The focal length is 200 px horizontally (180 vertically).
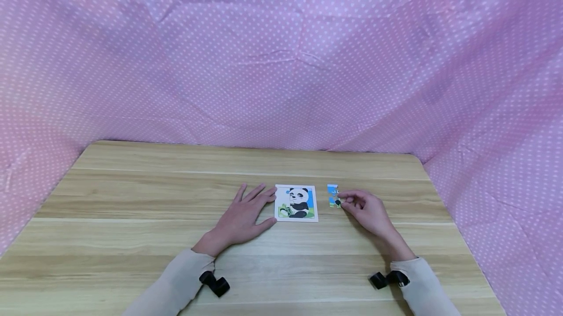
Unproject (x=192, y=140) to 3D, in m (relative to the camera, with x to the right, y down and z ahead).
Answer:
(-0.270, -0.060, 0.600)

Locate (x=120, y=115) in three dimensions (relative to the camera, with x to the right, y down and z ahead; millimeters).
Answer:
(-424, -124, 527)

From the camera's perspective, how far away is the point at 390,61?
399mm

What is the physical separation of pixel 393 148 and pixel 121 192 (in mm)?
774

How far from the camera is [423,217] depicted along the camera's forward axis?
1.778ft

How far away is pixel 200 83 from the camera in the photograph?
45.3 cm

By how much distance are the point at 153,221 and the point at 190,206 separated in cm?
8.1

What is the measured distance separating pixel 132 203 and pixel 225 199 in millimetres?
214

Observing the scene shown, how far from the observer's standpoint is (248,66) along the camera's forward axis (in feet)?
1.354

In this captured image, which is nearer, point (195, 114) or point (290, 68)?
point (290, 68)

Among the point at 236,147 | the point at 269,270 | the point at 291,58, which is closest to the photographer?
the point at 291,58

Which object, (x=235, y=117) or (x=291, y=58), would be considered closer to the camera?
(x=291, y=58)

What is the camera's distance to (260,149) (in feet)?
2.100

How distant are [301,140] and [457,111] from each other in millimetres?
409

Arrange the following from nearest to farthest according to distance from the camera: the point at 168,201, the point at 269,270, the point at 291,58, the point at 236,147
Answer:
1. the point at 291,58
2. the point at 269,270
3. the point at 168,201
4. the point at 236,147

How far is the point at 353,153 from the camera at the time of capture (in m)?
0.661

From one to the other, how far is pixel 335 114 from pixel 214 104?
300 mm

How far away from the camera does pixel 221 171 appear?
561 mm

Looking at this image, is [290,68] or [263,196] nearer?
[290,68]

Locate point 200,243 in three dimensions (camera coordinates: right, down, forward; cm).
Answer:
(-16.3, 18.5, 39.9)

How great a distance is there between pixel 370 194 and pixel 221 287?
0.382 metres

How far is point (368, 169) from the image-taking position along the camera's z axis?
0.614m

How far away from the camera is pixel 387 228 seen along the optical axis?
43.5 centimetres
